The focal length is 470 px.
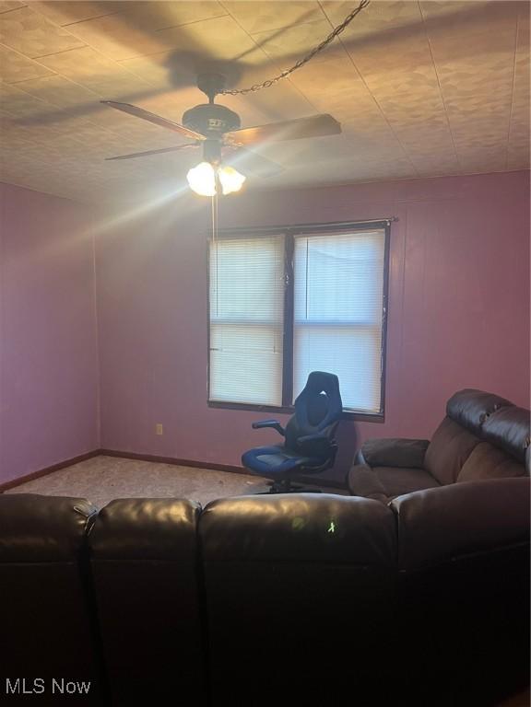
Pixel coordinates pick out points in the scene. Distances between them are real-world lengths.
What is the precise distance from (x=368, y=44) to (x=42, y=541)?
2074 millimetres

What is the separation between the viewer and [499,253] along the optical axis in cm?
362

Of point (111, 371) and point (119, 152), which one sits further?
point (111, 371)

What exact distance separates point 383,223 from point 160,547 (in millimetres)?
3339

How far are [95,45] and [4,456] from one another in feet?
11.4

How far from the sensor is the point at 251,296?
4.42 meters

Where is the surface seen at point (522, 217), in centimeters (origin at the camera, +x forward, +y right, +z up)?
(352, 192, 102)

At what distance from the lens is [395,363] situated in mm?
3988

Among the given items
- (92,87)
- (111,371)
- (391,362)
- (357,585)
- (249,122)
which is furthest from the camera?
(111,371)

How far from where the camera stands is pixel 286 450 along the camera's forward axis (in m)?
3.90

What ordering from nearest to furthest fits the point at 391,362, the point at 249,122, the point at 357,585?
the point at 357,585 < the point at 249,122 < the point at 391,362

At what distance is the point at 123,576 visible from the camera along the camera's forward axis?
4.22 feet

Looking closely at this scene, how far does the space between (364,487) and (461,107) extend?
2194mm

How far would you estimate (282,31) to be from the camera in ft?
5.75

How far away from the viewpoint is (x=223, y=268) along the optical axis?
4.50 metres

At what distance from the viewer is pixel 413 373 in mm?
3939

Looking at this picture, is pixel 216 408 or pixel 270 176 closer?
pixel 270 176

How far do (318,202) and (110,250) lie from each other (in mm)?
2285

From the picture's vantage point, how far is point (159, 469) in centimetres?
469

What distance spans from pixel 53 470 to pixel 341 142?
387 centimetres

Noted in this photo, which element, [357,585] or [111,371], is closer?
[357,585]

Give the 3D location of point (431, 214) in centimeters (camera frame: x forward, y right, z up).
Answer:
(378, 134, 111)

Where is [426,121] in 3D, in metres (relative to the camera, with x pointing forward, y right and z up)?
(2.61, 0.89, 1.29)
